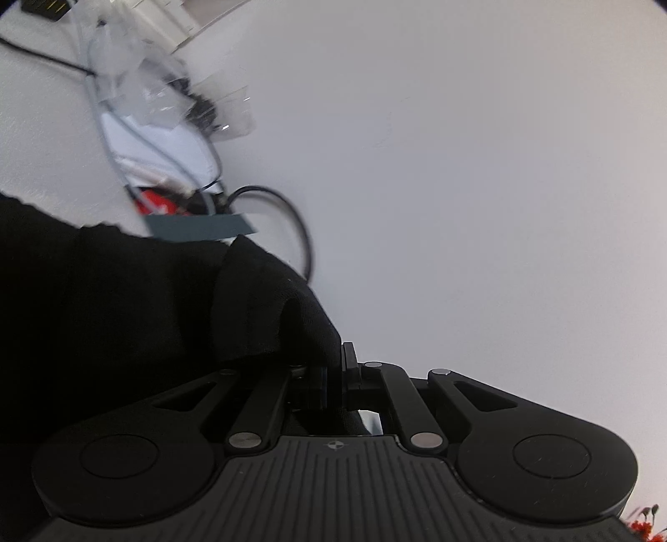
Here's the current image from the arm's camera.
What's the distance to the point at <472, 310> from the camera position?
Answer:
33.6 cm
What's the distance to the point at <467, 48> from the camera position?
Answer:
29.8 cm
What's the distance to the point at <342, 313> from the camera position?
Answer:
36.0 cm
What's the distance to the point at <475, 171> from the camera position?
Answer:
31.8 cm
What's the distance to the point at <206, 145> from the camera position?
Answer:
31.8 cm
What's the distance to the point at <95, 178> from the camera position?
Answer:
14.0 cm
